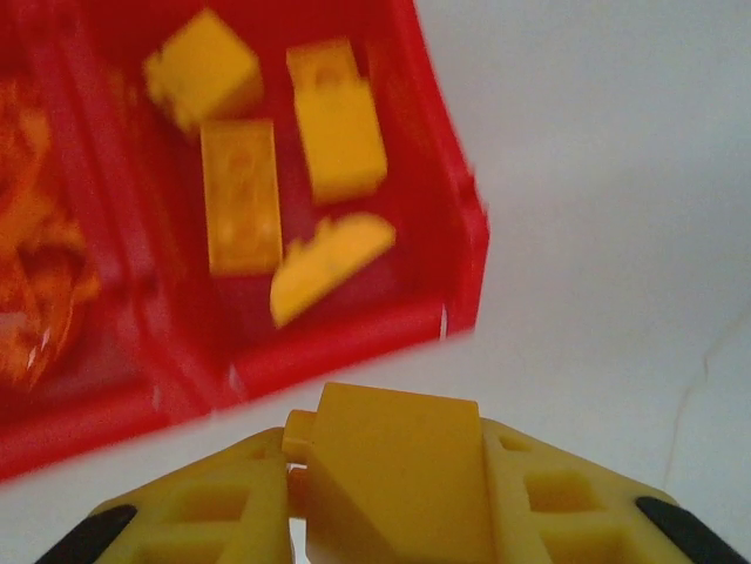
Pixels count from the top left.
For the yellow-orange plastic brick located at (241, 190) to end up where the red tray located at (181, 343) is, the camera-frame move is 0 cm left, 6 cm down and 5 cm back.
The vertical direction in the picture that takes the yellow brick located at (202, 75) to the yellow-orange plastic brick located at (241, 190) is down.
